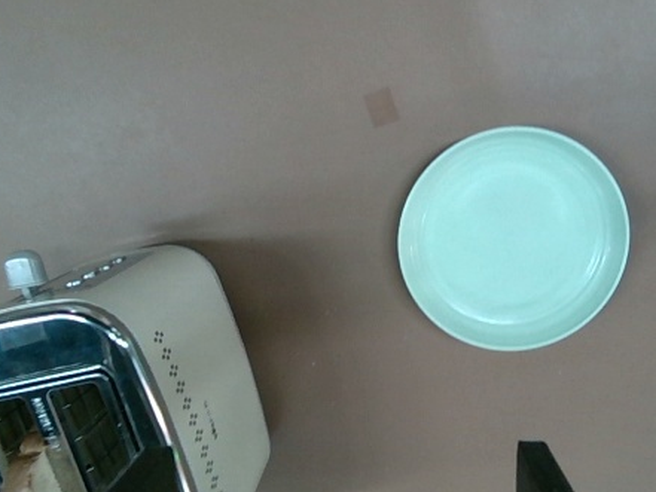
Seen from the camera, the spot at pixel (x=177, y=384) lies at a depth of 41.8 cm.
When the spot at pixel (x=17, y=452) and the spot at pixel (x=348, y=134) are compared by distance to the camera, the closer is the spot at pixel (x=17, y=452).
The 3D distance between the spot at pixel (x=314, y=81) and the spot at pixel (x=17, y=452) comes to 35.8 cm.
